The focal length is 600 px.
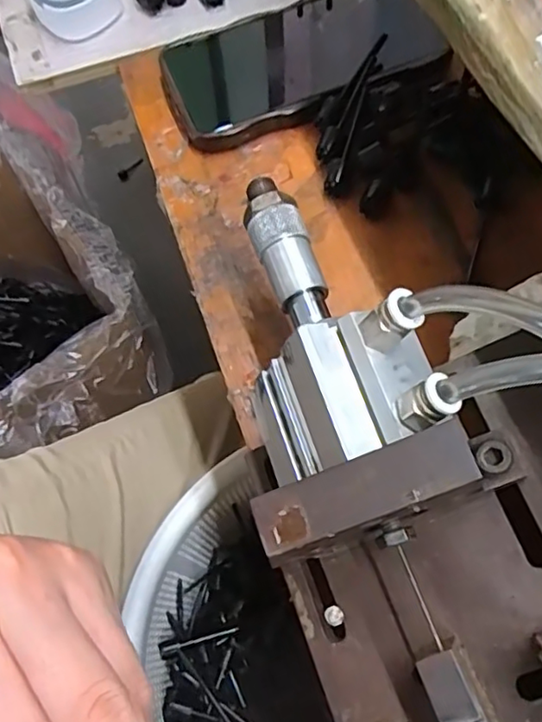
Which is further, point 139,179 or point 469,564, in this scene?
point 139,179

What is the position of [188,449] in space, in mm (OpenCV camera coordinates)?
(-67, 75, 488)

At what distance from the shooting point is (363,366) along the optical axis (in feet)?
0.685

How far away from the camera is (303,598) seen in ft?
0.809

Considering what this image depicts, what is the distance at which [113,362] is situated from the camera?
0.625 m

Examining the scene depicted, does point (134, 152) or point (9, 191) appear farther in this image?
point (134, 152)

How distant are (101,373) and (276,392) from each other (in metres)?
0.418

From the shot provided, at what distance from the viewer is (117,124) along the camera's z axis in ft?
4.150

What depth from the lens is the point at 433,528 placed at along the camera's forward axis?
0.237m

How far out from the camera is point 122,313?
615 mm

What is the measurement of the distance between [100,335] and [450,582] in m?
0.459

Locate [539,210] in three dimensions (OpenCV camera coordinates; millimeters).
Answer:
(144, -79, 331)

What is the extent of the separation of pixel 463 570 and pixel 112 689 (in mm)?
145

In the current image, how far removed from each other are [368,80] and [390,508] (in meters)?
0.263

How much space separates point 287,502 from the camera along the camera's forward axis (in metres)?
0.188

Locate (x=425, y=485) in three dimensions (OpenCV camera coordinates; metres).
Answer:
(0.046, 0.038, 0.177)

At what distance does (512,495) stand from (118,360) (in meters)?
0.474

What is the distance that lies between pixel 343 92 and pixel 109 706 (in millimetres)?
322

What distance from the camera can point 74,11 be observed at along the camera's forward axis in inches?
15.16

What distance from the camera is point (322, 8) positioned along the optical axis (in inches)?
18.34

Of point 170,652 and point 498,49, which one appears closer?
point 498,49

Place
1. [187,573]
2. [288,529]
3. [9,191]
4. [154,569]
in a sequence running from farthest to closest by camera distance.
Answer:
[9,191]
[187,573]
[154,569]
[288,529]

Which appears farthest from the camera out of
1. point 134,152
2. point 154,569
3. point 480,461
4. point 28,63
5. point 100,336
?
point 134,152
